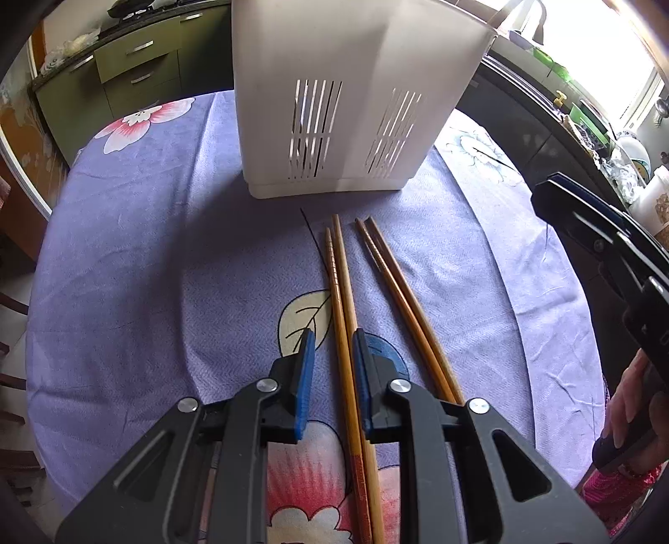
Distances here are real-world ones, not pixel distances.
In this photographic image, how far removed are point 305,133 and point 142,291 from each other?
0.14 m

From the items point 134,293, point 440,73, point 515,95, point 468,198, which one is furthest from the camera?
point 515,95

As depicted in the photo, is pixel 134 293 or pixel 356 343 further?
pixel 134 293

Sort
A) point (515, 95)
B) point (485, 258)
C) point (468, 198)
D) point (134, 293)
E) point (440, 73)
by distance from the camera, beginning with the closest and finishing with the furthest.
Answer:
1. point (440, 73)
2. point (134, 293)
3. point (485, 258)
4. point (468, 198)
5. point (515, 95)

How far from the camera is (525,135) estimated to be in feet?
1.52

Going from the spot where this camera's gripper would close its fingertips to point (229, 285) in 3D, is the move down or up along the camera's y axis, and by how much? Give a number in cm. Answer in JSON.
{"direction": "up", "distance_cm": 2.8}

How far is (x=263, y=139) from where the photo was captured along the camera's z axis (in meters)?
0.13

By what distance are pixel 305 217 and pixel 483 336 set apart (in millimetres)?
159

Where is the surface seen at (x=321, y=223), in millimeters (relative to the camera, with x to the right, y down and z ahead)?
(-7, -36, 180)

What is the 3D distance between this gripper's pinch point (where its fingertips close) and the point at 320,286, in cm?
4.0

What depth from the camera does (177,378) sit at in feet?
0.39

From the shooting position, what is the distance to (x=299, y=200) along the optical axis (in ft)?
0.61

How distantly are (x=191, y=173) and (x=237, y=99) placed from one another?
0.338 ft

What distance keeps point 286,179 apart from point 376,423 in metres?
0.15

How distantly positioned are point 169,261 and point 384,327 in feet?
0.48

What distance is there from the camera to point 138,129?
201 mm

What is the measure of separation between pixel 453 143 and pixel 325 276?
25.5cm

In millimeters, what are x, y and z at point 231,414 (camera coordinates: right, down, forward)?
(-30, 41, 64)

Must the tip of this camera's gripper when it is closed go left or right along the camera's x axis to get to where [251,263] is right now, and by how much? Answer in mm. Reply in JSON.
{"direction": "left", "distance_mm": 51}

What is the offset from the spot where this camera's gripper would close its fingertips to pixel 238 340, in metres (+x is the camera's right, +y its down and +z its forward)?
(-0.053, 0.003, 0.005)

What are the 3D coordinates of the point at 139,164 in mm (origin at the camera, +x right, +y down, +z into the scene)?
(-185, -106, 179)

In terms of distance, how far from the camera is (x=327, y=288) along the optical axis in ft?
0.52

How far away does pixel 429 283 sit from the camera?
0.17m

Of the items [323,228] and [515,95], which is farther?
[515,95]

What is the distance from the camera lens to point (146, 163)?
180mm

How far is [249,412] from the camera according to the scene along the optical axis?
65mm

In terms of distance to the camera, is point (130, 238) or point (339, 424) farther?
point (130, 238)
